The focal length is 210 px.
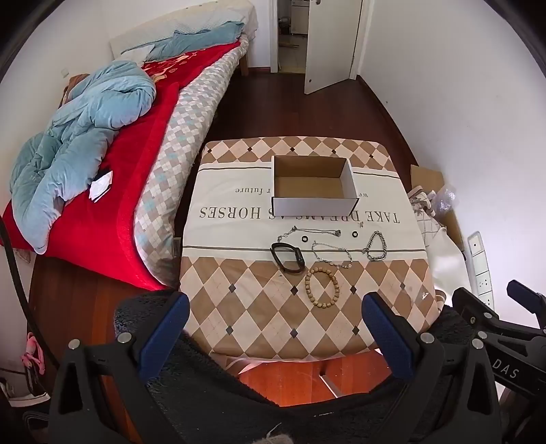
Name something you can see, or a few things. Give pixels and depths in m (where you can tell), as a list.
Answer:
- thin silver chain (333, 254)
- black smart band (288, 257)
- thick silver chain bracelet (375, 247)
- wooden bead bracelet (322, 289)
- pendant necklace (311, 232)
- bed (102, 171): 0.489 m

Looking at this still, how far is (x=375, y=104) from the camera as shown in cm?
149.6

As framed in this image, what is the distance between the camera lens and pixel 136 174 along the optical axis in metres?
0.47

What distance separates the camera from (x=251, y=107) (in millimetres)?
1428

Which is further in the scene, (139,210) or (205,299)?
(139,210)

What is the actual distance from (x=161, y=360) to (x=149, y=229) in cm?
46.1

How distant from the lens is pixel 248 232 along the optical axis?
45.0cm

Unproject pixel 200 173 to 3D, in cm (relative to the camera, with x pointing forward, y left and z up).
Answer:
(53.0, 20.0, 15.7)

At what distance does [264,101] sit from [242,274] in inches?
61.50

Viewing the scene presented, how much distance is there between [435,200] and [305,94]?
137.8 cm

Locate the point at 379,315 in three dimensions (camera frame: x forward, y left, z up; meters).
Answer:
(0.091, -0.053, -0.043)

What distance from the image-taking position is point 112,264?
0.50m

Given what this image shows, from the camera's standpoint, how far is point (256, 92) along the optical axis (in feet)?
5.13

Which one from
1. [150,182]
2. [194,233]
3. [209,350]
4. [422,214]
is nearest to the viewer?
[209,350]

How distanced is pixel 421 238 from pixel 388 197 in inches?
5.62

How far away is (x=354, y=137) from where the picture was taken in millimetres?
1271

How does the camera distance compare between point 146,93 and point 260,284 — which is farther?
point 146,93

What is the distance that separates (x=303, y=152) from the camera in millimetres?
559
